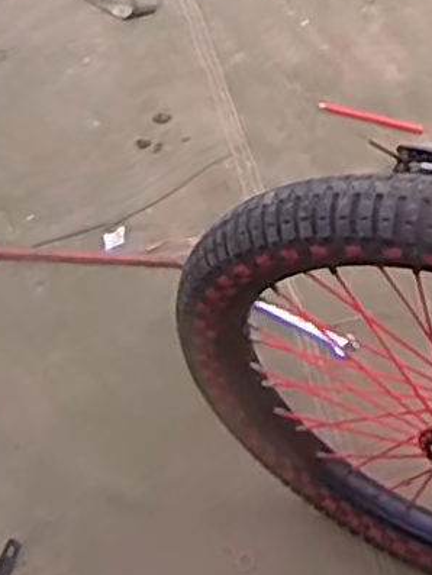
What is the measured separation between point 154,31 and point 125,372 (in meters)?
0.494

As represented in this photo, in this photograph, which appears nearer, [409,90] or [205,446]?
[205,446]

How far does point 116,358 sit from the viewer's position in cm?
102.9

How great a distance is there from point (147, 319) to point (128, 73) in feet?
1.185

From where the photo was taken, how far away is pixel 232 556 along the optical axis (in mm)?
936

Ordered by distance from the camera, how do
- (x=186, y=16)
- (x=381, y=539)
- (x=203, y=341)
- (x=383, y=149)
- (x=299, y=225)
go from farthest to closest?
(x=186, y=16), (x=383, y=149), (x=381, y=539), (x=203, y=341), (x=299, y=225)

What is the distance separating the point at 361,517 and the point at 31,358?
428mm

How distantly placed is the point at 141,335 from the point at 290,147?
0.302 m

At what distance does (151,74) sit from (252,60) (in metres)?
0.135

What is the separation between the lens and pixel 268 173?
3.684 ft

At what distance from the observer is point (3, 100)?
3.951 ft

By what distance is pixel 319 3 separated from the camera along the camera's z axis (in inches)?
48.06

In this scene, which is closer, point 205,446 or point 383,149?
point 205,446

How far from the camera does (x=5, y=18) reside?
125.0 centimetres

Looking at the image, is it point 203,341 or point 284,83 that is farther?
point 284,83

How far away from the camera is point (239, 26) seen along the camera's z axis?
1.218 metres

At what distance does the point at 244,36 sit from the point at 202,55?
64mm

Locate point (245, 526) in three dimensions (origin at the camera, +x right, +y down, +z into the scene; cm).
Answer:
(3.2, 24.0, 94.1)

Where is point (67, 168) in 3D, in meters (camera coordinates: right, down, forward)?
(-0.186, -0.151, 1.170)

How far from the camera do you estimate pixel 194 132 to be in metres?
1.158

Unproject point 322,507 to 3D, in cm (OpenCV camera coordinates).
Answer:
(10.3, 20.9, 88.0)

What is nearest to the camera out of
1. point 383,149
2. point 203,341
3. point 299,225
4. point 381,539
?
point 299,225

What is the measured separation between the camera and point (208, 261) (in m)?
0.661
